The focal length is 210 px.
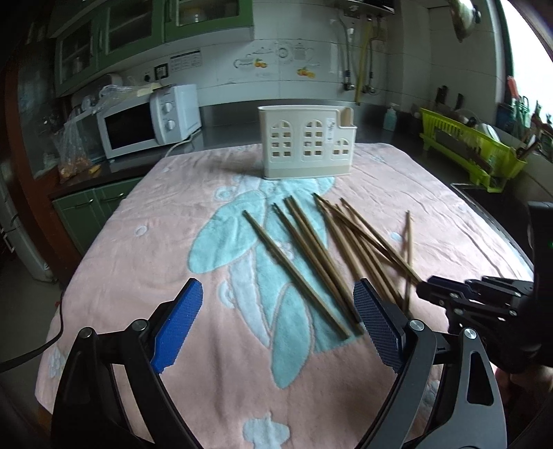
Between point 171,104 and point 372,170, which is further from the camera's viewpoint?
point 171,104

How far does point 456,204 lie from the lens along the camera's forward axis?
0.35m

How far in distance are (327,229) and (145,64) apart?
130.1 centimetres

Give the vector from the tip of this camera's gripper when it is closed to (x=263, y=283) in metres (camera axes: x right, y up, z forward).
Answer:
(-0.016, -0.032, 0.101)

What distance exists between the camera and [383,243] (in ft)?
0.84

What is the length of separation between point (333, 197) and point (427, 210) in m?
0.19

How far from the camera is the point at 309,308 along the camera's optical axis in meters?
0.20

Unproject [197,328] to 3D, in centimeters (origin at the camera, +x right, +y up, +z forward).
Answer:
(-8.0, -10.5, 18.2)

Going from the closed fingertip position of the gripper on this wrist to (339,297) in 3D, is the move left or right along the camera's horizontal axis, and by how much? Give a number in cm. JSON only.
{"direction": "right", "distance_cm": 6.3}

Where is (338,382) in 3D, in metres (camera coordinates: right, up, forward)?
(0.051, -0.136, 0.139)

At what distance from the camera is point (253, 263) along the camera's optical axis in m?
0.26

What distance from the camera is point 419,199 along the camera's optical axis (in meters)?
0.36

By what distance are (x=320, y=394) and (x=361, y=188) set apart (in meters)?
0.36

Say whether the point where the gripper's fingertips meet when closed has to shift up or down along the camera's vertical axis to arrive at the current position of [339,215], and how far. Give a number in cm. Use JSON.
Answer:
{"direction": "up", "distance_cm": 4.7}

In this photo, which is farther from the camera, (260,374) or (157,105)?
(157,105)

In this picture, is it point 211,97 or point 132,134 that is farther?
point 211,97

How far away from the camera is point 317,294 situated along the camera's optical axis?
211 millimetres

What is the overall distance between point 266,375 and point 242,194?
304mm

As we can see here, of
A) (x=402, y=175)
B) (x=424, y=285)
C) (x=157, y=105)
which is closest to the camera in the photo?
(x=424, y=285)

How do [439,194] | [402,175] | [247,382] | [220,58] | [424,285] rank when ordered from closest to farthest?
[247,382], [424,285], [439,194], [402,175], [220,58]

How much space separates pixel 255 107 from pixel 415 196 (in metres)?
0.96

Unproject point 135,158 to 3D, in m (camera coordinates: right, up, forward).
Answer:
(-0.600, 0.273, 0.718)

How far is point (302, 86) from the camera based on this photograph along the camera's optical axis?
3.255 ft

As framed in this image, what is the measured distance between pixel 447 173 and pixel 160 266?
31.61 inches

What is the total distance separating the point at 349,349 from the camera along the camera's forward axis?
16.4 cm

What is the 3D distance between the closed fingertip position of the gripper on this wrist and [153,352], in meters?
0.09

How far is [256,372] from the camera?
0.494 feet
